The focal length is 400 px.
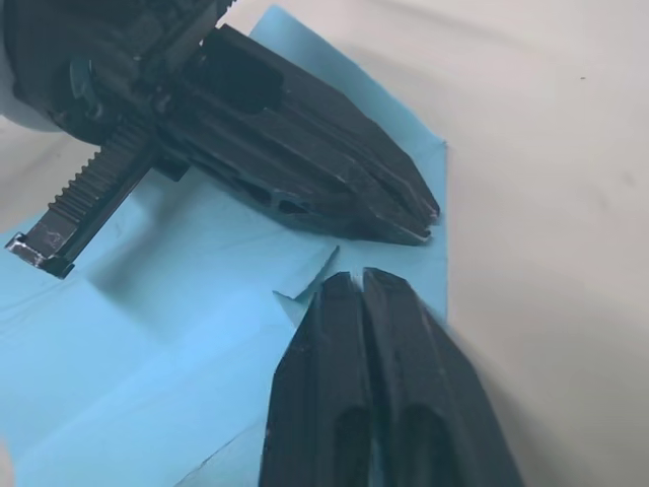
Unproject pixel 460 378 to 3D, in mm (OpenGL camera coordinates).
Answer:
(21, -22, -62)

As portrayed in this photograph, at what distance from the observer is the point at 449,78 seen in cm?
13.1

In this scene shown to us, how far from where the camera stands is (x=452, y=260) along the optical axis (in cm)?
10.3

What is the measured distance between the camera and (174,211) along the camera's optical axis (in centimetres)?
11.9

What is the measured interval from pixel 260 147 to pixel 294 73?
0.021 metres

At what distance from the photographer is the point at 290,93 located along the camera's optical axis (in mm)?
95

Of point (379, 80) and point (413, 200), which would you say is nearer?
point (413, 200)

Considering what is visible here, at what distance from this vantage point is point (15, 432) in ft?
0.311

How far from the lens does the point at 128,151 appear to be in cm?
9.6

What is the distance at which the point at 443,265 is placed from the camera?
102 mm

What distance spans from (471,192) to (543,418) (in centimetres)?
5.8

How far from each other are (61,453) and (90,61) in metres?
0.088

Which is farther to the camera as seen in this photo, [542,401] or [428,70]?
[428,70]

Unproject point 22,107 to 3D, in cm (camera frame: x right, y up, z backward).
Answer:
(-7.5, 3.3, -9.6)

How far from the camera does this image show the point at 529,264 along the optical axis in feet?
0.322

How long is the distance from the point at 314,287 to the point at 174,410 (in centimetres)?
4.3

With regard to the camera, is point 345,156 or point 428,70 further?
point 428,70

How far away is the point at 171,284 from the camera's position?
108 millimetres

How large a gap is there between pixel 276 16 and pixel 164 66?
7.0 cm

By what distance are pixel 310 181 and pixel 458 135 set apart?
2.16 inches

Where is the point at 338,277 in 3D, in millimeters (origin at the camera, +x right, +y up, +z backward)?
(3, -8, -88)
